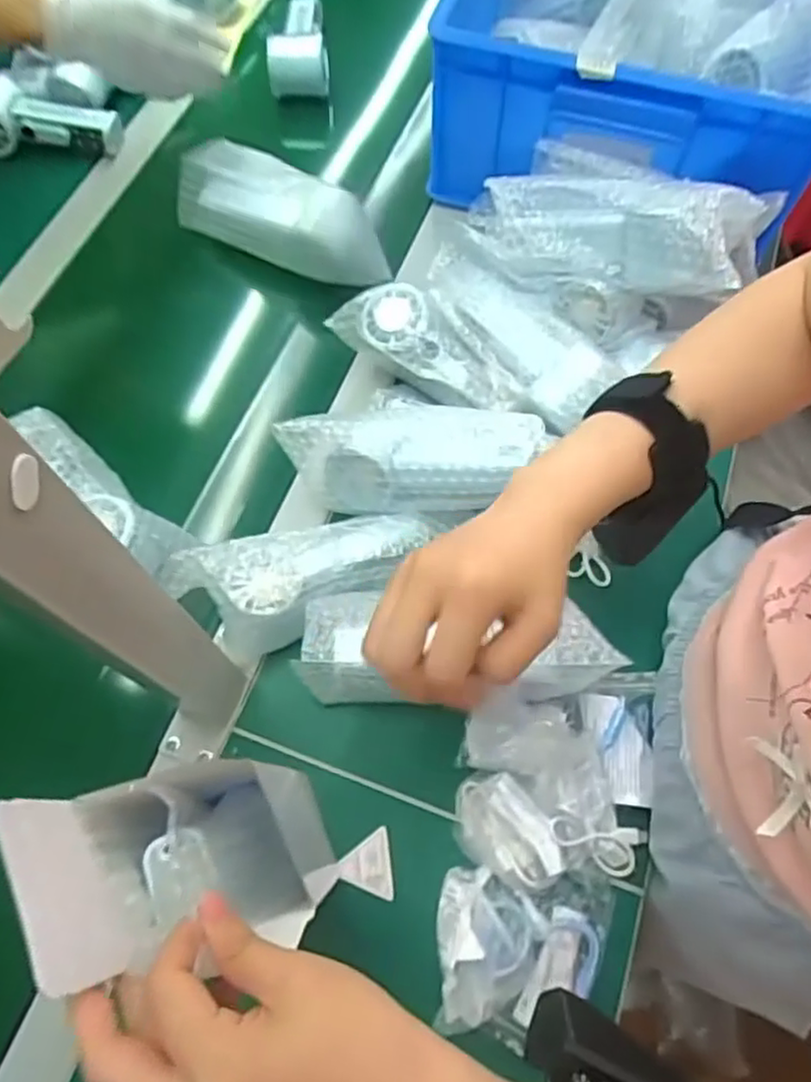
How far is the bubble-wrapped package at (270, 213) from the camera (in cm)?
63.6
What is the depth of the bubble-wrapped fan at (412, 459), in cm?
49.1
